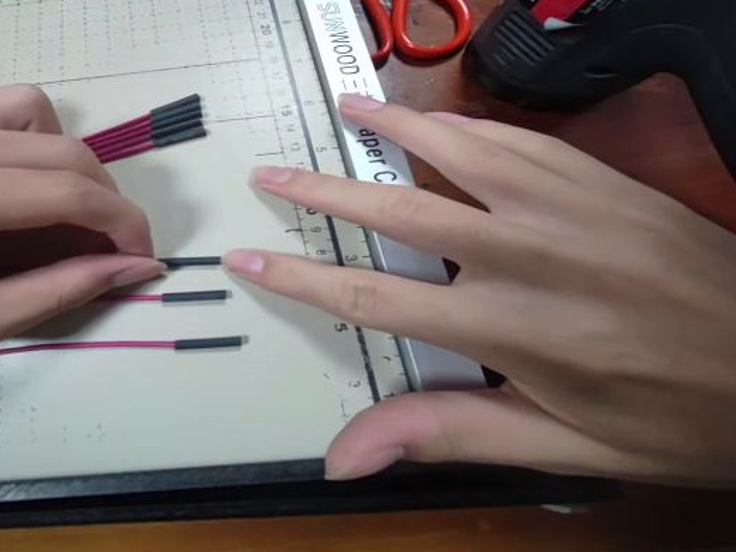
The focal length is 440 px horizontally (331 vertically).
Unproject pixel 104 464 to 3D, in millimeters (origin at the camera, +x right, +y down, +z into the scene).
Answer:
(-75, 71, 130)

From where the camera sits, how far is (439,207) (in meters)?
0.12

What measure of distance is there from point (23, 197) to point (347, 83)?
4.57 inches

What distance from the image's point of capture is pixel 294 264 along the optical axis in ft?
0.42

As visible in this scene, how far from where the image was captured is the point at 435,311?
0.12m

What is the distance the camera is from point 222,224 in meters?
0.14

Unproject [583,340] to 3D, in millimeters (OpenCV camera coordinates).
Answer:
(38, 14, 109)

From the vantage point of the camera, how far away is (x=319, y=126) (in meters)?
0.15

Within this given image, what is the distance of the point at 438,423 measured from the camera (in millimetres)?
117

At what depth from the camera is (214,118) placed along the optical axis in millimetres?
141

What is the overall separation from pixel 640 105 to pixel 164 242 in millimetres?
220

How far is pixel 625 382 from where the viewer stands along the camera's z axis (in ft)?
0.37

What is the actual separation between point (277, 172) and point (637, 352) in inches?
3.82

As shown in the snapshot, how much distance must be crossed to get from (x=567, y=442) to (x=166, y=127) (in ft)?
0.50

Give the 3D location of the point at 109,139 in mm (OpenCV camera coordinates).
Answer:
(-88, -61, 130)

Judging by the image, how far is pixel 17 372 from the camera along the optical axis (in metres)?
0.12
